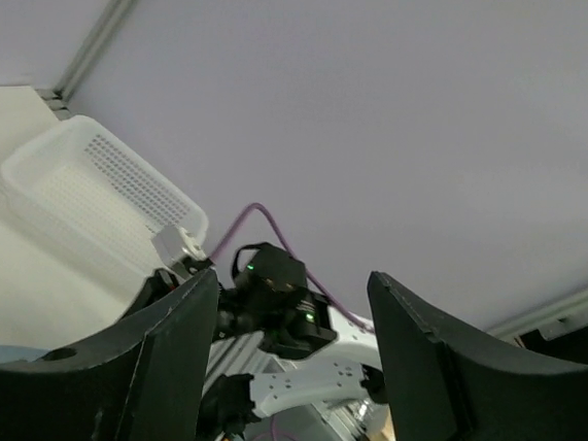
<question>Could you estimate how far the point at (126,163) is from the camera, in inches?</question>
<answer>The camera is 34.4 in from the point at (126,163).</answer>
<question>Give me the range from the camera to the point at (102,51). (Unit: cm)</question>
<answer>Maybe 91.5 cm.</answer>
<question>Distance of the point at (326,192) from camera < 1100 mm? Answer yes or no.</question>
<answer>yes</answer>
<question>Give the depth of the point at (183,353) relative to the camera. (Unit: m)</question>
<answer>0.102 m or so.</answer>
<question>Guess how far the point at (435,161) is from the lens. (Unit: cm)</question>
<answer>74.8 cm, roughly.</answer>
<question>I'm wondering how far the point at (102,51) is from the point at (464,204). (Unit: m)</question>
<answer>About 0.851 m apart.</answer>
